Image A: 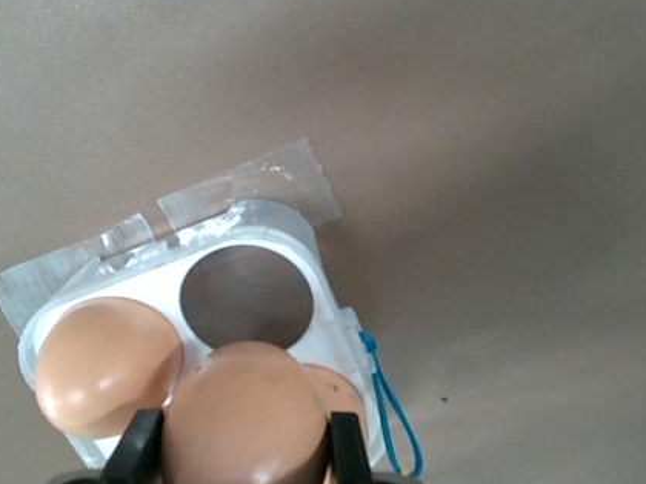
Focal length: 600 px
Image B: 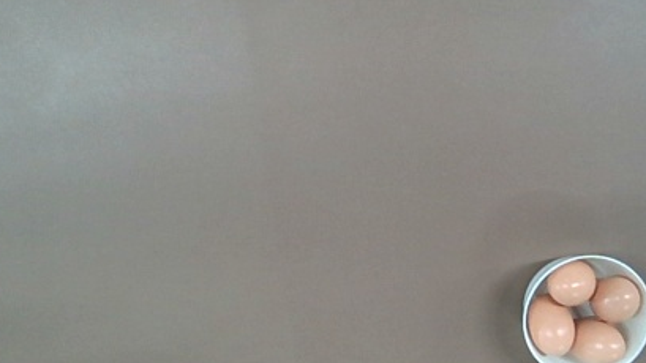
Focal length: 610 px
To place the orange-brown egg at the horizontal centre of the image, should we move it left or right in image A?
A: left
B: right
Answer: B
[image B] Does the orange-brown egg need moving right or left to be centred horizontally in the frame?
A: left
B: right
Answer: A
